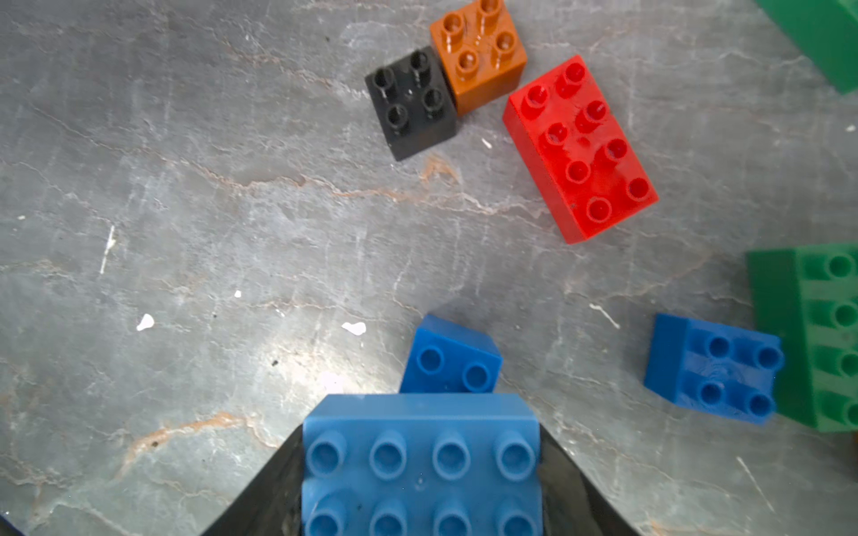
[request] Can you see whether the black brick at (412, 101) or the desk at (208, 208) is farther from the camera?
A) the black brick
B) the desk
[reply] B) the desk
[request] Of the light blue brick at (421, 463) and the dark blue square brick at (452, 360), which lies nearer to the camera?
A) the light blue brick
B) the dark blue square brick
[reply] A) the light blue brick
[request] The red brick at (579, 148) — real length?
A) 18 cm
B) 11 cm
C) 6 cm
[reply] C) 6 cm
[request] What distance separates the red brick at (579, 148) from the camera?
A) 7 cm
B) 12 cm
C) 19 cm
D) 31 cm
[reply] B) 12 cm
